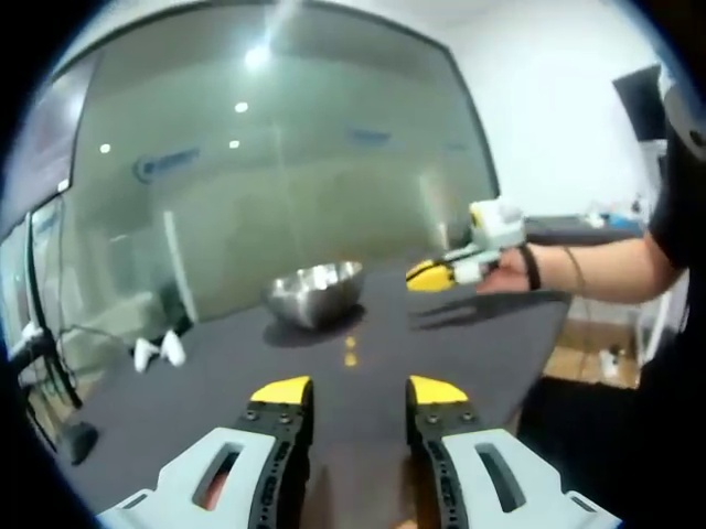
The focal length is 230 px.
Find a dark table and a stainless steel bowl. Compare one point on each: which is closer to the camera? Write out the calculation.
Dark table: pixel (221, 386), depth ≈ 25.8 cm
Stainless steel bowl: pixel (317, 292), depth ≈ 33.6 cm
Depths: 25.8 < 33.6
Closer: dark table
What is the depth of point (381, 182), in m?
0.904
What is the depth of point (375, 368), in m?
0.261
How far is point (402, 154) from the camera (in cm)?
94.9
